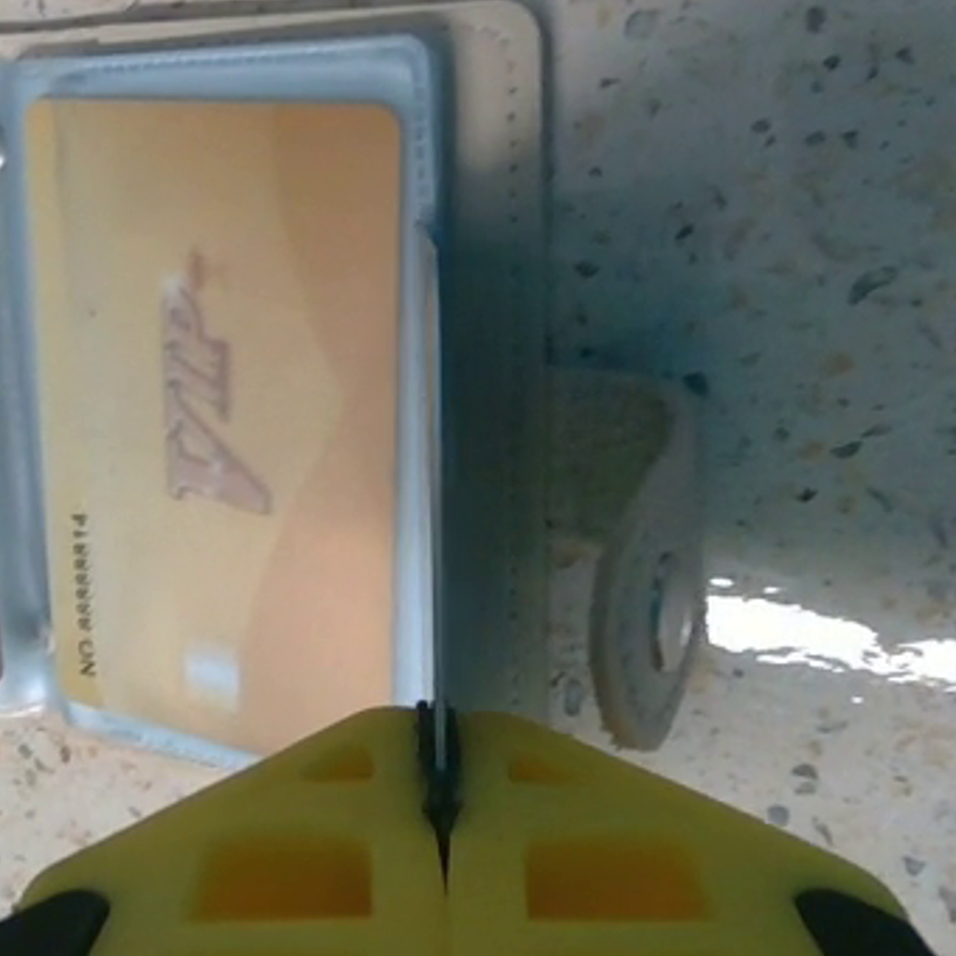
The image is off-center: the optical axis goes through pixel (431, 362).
[request] Estimate where the gold card is relative to the camera in 3D, returning x, y, z in inches with axes x right, y down, z forward.
[reply] (-1.0, -0.6, 5.3)
